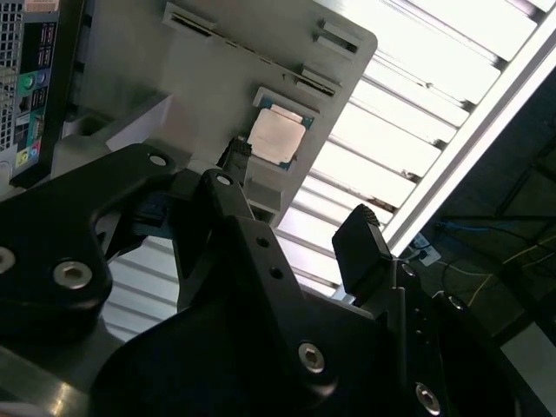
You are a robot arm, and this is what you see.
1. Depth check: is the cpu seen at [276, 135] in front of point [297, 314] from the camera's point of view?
no
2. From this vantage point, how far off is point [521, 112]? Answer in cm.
It's 110.7 cm away.
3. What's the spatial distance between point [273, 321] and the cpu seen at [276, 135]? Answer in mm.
Close to 250 mm.
